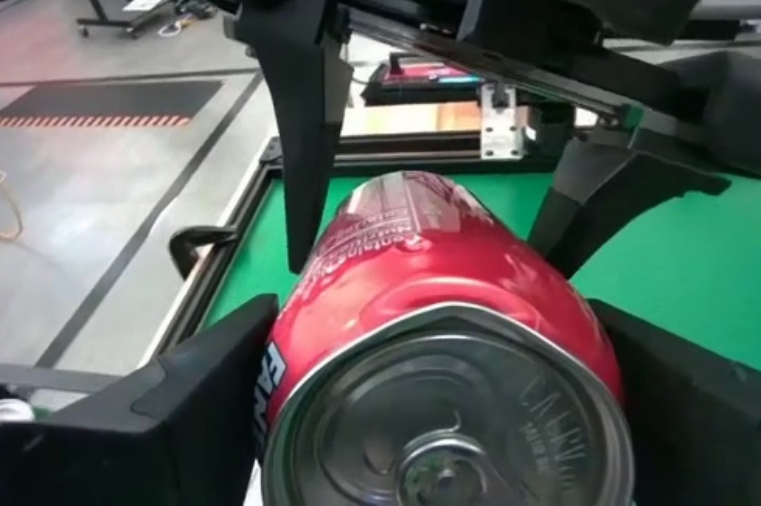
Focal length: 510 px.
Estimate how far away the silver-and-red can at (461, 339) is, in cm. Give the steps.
Real size ≈ 5.4 cm
Endpoints: (271, 339), (606, 339)
Apparent size = 606 - 271 = 335 px
Depth = focal length * real size / apparent size = 510 * 5.4 / 335 = 8.2 cm
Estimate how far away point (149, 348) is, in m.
0.469
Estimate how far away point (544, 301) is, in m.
0.080
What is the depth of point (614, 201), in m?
0.143
